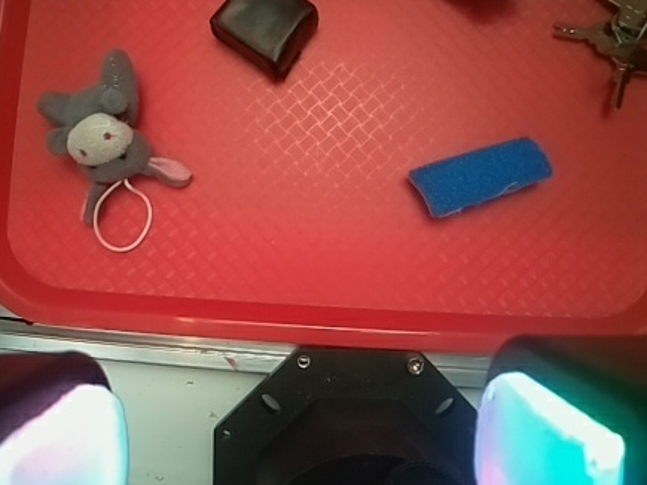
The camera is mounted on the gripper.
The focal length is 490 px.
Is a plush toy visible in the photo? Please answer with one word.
Yes
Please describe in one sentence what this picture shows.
The picture shows a red tray holding a small grey plush toy with a loop of cord, a dark block-like object, a blue curved piece with a rough texture, and some metal keys, with parts of a gripper visible at the bottom edge.
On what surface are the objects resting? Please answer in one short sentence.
The objects are resting on a red tray with a textured surface.
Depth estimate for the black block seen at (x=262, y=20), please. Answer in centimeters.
That's 25.8 centimetres.
